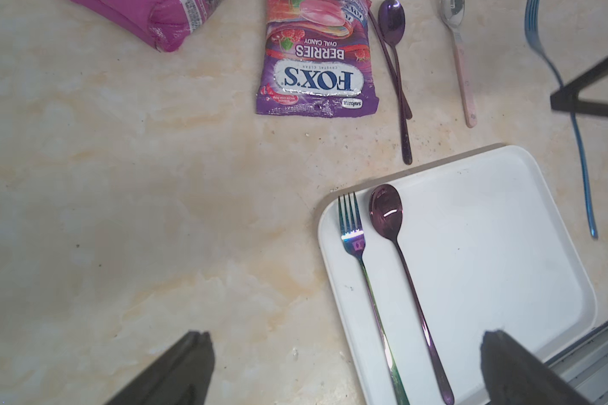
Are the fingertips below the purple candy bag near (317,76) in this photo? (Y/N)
Y

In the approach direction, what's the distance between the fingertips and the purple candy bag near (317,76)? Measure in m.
0.248 m

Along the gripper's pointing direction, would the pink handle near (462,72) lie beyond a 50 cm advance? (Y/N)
N

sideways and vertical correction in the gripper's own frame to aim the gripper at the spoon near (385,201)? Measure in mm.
right by 52 mm / down by 68 mm

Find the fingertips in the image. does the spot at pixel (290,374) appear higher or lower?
lower

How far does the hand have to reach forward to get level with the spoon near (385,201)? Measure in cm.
18.1 cm

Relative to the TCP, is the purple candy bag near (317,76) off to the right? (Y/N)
N

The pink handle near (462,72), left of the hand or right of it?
right

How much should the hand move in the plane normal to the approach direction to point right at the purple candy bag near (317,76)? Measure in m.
left by 0.017 m / up by 0.034 m

